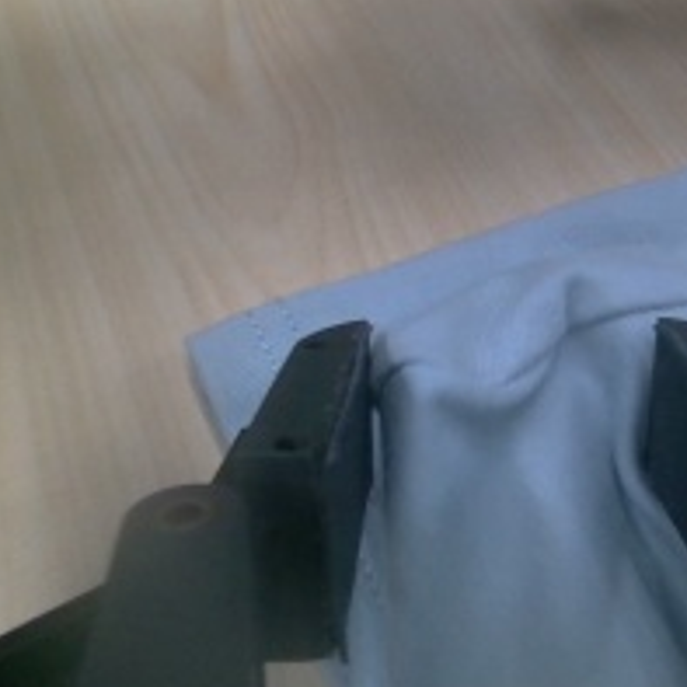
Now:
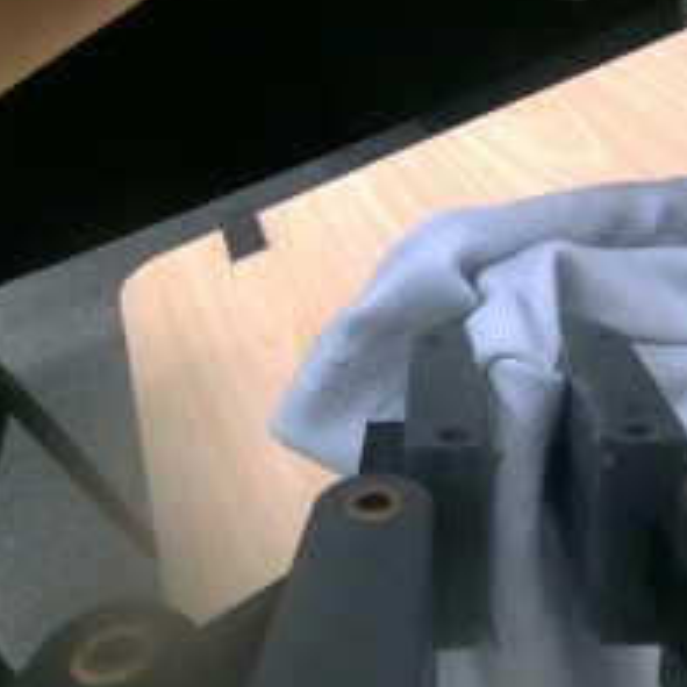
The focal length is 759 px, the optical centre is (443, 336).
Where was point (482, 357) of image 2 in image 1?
moved
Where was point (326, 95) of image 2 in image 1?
out of view
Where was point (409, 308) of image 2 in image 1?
moved
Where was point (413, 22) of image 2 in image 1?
out of view
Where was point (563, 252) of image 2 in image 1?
moved
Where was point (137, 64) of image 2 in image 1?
out of view
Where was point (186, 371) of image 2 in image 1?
out of view
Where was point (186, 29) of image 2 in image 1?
out of view
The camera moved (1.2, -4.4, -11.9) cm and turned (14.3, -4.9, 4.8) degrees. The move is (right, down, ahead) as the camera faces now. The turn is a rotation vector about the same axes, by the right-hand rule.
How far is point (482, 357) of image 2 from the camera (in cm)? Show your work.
Same point in image 1: it moved, so can't triangulate
Estimated depth ≈ 11.0 cm
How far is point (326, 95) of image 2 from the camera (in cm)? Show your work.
Same point in image 1: out of view, so can't triangulate
Estimated depth ≈ 142.9 cm
